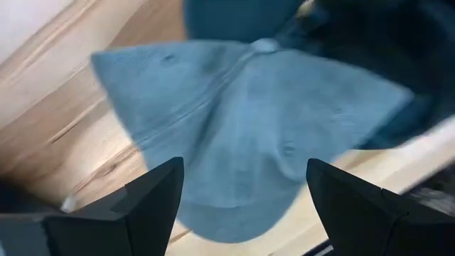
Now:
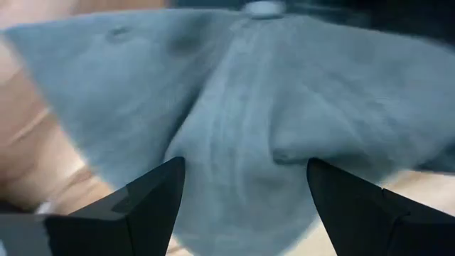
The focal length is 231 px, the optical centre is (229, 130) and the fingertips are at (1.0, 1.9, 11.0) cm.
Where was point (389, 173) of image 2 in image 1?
[341, 152]
